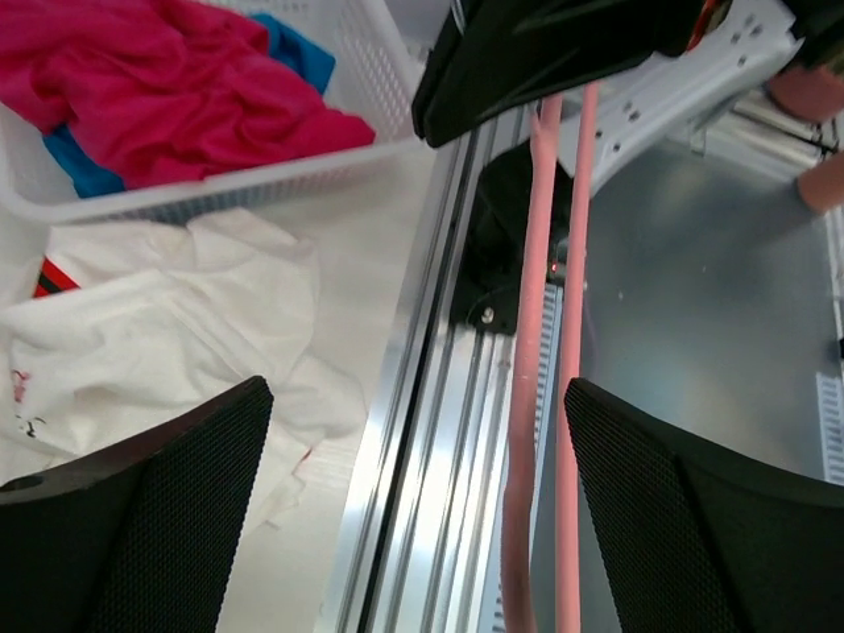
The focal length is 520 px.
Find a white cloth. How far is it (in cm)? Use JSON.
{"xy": [180, 313], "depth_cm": 33.4}
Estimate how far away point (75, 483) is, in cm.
7.1
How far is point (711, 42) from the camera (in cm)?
39.3
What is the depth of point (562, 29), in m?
0.148
